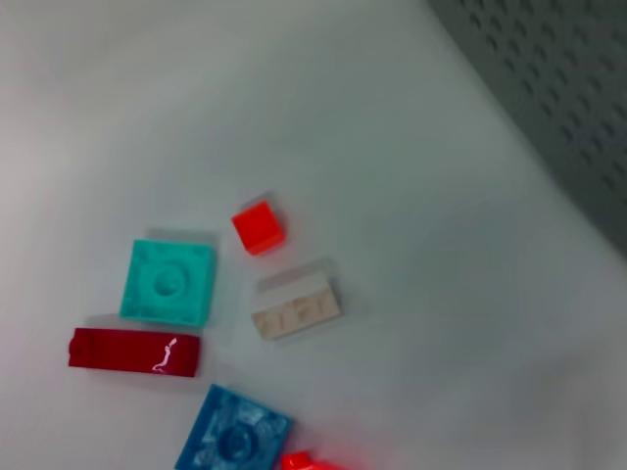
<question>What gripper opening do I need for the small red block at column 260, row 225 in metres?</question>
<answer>It measures about 0.016 meters.</answer>
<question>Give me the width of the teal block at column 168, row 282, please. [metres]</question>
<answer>It's about 0.033 meters across.</answer>
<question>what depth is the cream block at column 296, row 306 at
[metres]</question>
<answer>Estimated at 0.227 meters.</answer>
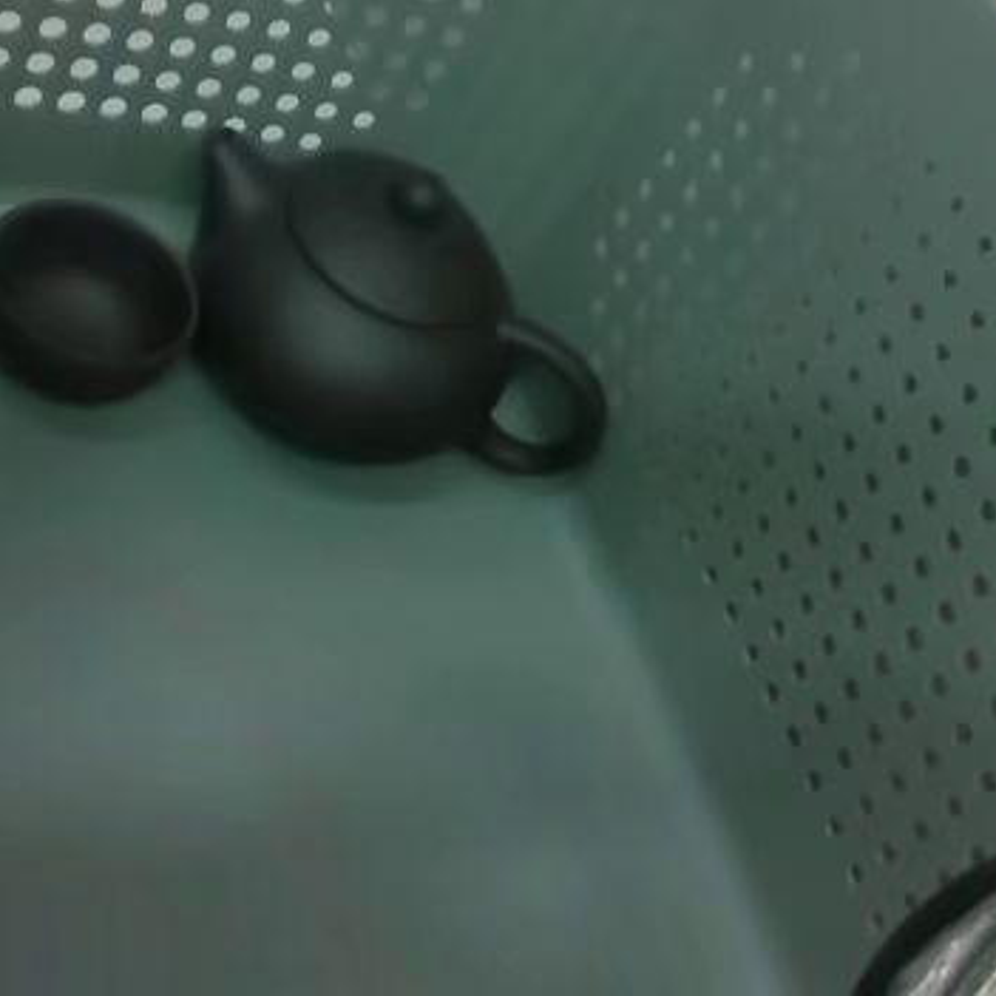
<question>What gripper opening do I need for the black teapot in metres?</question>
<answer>It measures about 0.081 meters.</answer>
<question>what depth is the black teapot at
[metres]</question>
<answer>Estimated at 0.369 meters.</answer>
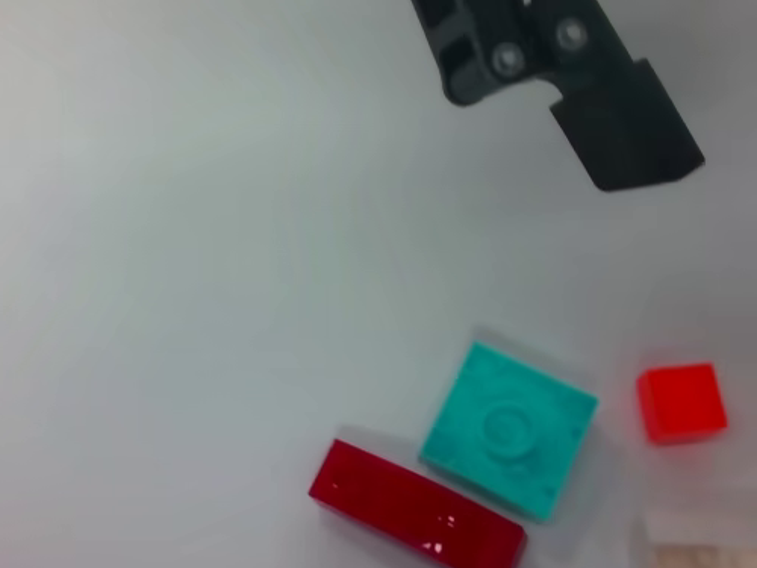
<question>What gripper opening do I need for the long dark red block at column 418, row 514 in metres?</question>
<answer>It measures about 0.015 meters.</answer>
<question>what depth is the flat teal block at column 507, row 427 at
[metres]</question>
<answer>Estimated at 0.215 meters.</answer>
